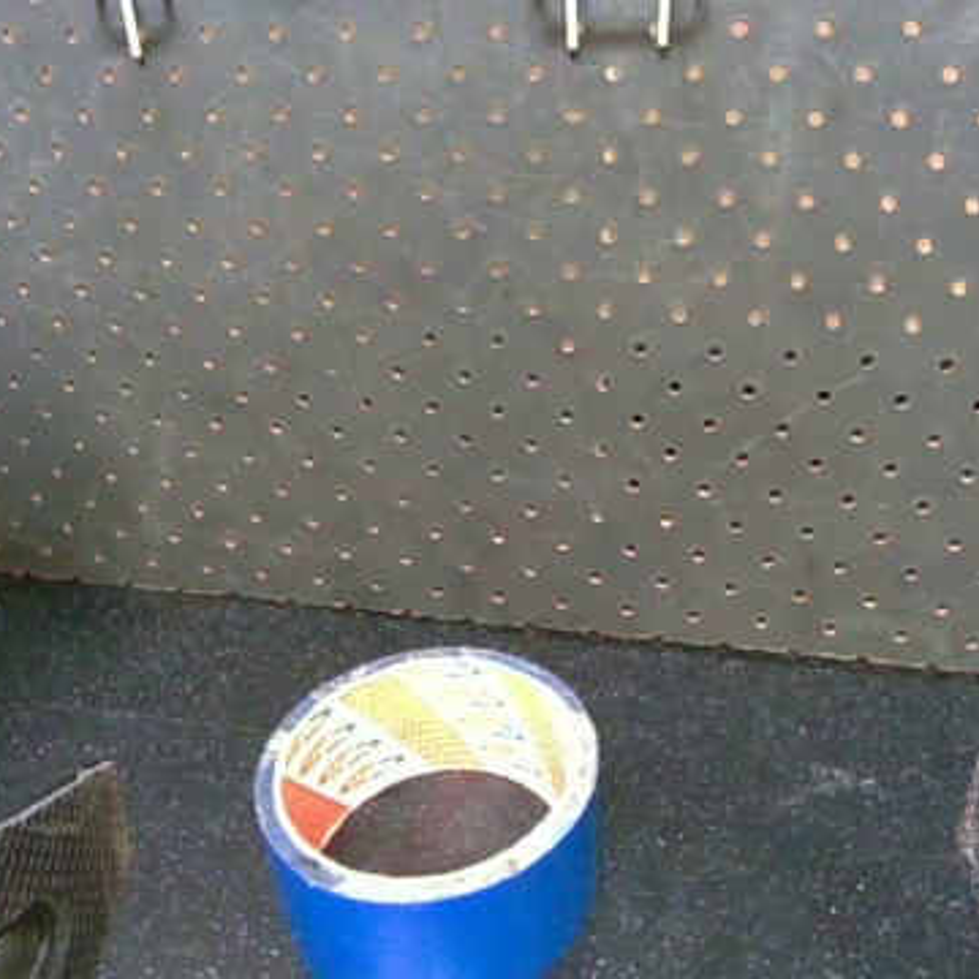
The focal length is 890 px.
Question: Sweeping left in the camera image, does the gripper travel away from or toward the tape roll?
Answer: toward

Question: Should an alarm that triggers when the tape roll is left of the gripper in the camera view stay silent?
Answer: no

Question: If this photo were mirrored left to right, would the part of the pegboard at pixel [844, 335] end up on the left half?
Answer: yes

